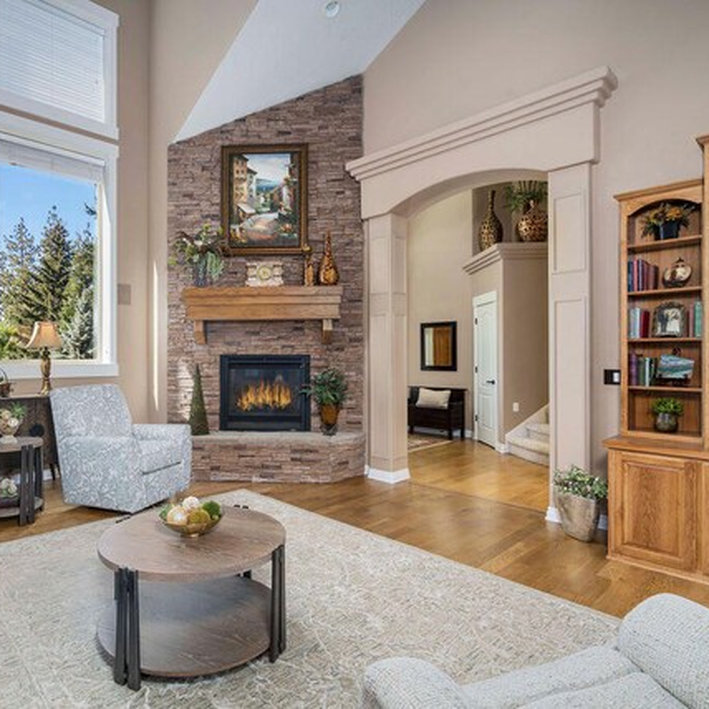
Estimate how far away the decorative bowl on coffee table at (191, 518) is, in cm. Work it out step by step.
Endpoints: (161, 509), (220, 521)
Physical size ≈ 26.6 cm
Size in pixels = √((220 - 161)² + (521 - 509)²) = 60 px
Focal length ≈ 550 px
Depth = focal length × physical size / size in pixels = 550 × 26.6 / 60 = 243.8 cm
